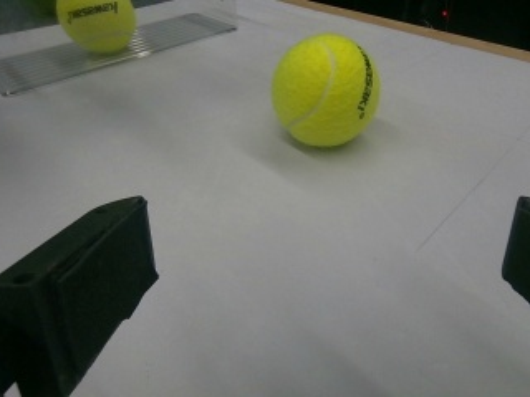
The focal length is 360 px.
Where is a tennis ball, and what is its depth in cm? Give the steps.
Position in the image: (325, 85)
Edges: (286, 129), (363, 51)
Size in the image = sqrt((363 - 286)^2 + (129 - 51)^2) = 110 px
Real size ≈ 6.1 cm
Depth = focal length * real size / size in the image = 360 * 6.1 / 110 = 20.0 cm
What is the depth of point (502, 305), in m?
0.15
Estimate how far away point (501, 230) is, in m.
0.18
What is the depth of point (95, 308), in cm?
6.6
